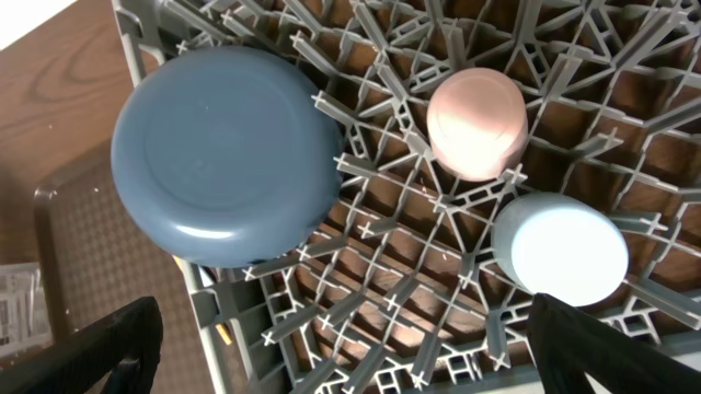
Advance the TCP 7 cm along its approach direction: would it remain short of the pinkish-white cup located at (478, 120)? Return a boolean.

true

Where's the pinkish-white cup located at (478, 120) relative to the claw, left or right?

right

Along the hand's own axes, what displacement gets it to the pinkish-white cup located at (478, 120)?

7.7 cm right, 2.3 cm up, 14.0 cm forward

